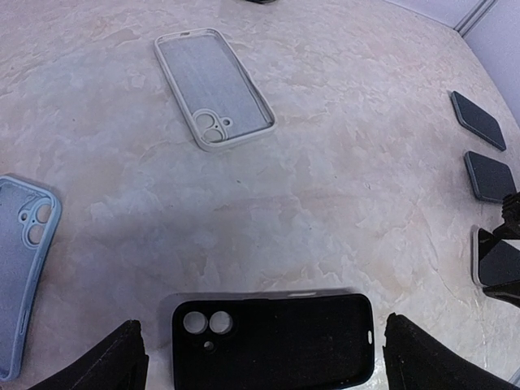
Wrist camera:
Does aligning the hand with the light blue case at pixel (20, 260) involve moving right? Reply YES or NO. NO.
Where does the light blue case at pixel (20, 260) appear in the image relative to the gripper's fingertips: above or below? Above.
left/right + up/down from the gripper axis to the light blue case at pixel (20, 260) Left 17.8 centimetres / down 2.4 centimetres.
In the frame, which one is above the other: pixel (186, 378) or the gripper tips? The gripper tips.
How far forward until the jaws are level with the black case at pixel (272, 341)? Approximately 6.0 centimetres.
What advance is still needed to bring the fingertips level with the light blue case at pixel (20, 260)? Approximately 5.7 centimetres.
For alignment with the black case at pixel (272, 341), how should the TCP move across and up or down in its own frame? Right 0.7 centimetres / down 8.9 centimetres.
